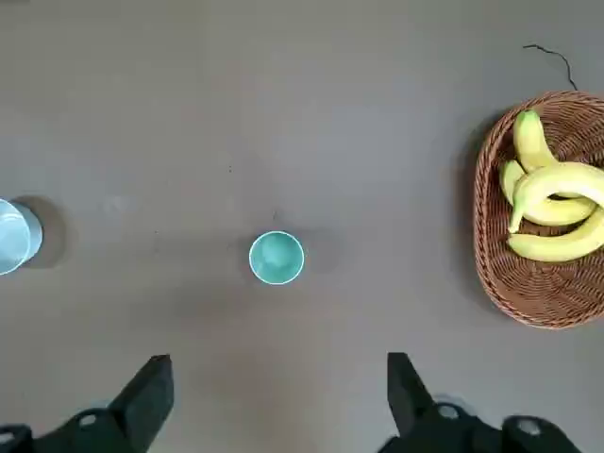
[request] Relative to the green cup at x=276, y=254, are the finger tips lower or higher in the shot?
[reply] Lower.
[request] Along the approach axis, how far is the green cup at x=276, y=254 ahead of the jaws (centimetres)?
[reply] Roughly 42.6 cm.
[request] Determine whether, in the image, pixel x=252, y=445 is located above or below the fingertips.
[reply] Below.
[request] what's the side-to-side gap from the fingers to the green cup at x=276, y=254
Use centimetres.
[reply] Left 3.6 cm.
